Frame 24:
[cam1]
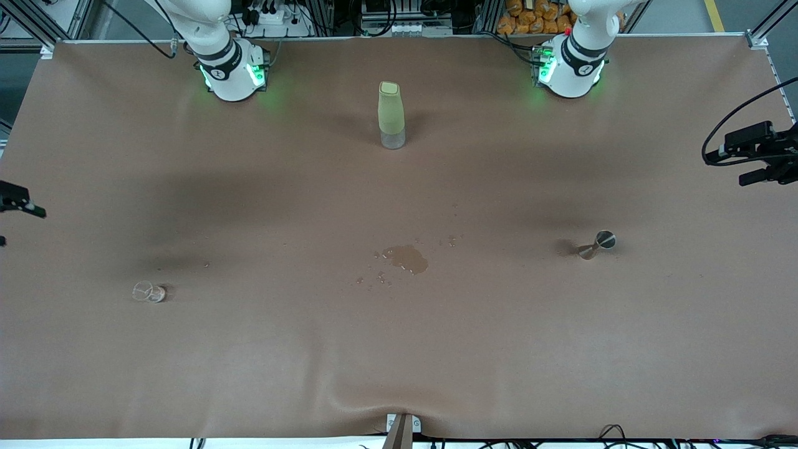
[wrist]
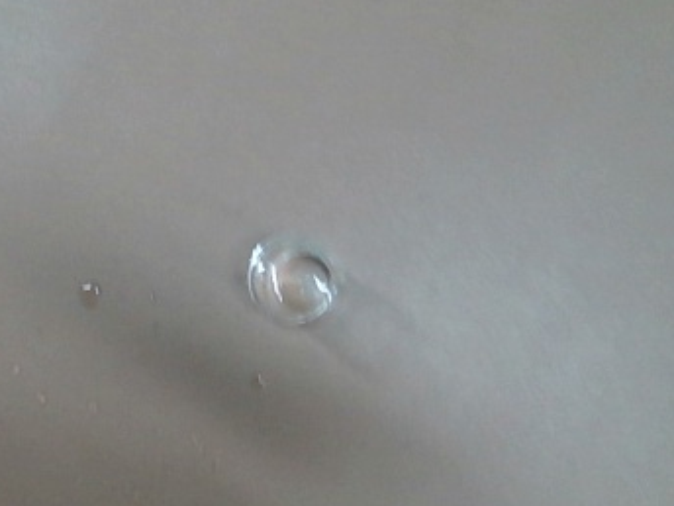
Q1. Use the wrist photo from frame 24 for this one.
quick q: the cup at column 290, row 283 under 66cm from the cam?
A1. Yes

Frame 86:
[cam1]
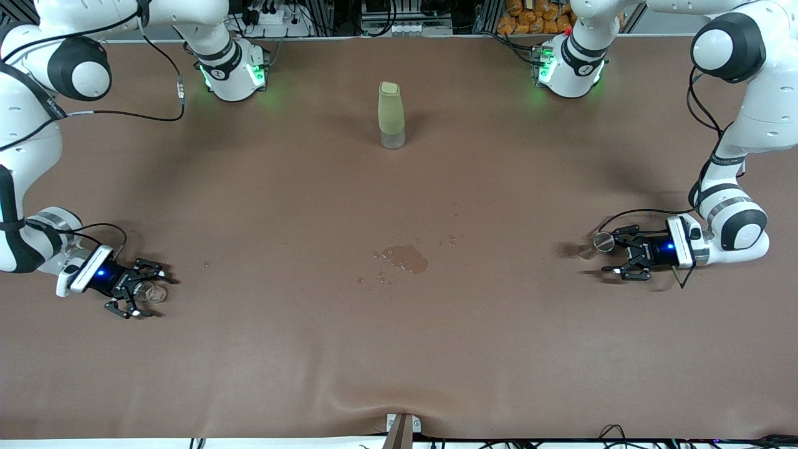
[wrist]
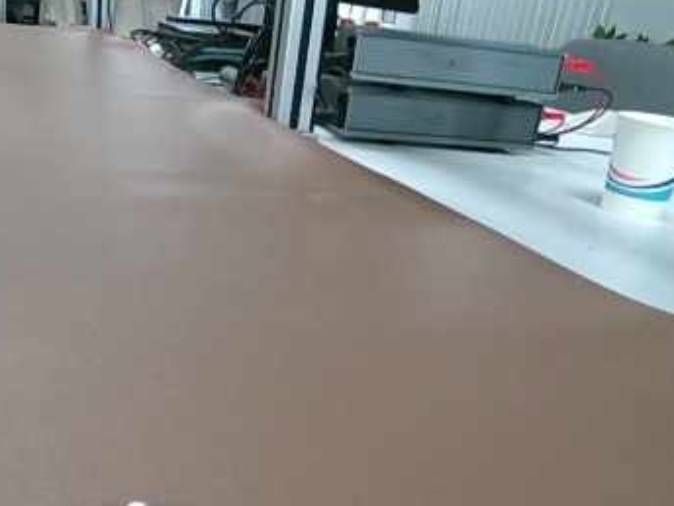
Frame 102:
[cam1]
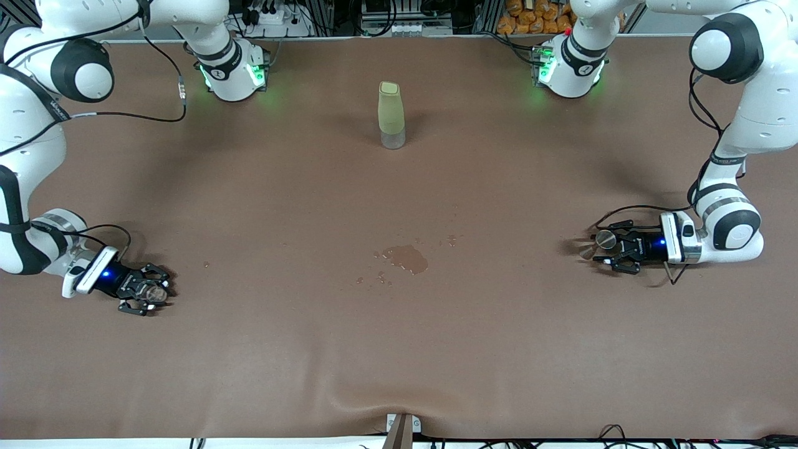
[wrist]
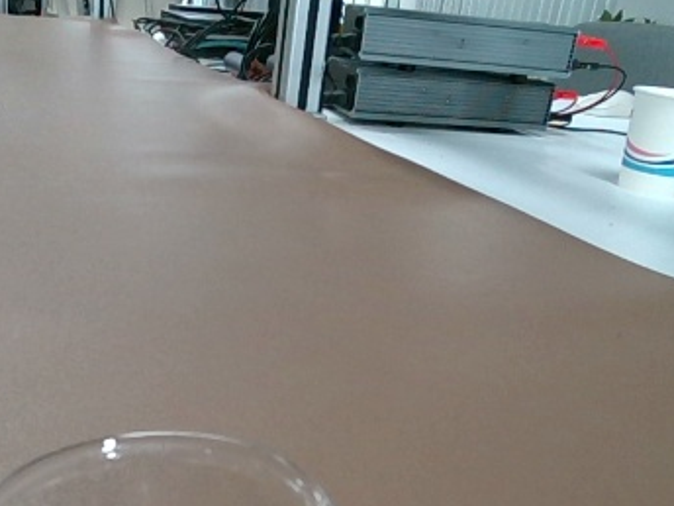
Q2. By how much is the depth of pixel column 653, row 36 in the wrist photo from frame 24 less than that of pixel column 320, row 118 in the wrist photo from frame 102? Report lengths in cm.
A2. 26.0cm

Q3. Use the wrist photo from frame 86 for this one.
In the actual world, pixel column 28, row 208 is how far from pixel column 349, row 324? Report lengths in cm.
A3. 22.6cm

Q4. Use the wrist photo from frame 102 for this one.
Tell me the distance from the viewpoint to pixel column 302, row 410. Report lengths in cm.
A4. 25.2cm

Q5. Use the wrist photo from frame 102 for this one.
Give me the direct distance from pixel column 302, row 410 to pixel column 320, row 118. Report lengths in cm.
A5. 52.7cm

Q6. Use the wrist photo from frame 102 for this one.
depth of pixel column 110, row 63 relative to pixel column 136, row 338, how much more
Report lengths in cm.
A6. 73.4cm

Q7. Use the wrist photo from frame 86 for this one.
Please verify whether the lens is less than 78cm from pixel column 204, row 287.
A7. Yes

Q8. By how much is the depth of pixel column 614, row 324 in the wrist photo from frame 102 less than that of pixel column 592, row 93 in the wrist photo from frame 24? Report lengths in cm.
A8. 12.1cm

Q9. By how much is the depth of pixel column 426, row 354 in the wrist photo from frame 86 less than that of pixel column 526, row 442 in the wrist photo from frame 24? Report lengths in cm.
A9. 11.9cm

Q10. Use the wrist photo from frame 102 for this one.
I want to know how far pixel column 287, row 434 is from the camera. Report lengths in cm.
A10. 23.7cm

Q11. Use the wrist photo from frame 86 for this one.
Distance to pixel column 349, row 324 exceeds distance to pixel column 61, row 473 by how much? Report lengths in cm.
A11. 14.3cm

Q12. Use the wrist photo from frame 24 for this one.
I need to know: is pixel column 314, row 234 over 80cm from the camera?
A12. No

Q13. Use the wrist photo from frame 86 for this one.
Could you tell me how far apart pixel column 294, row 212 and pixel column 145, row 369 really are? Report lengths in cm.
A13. 25.3cm

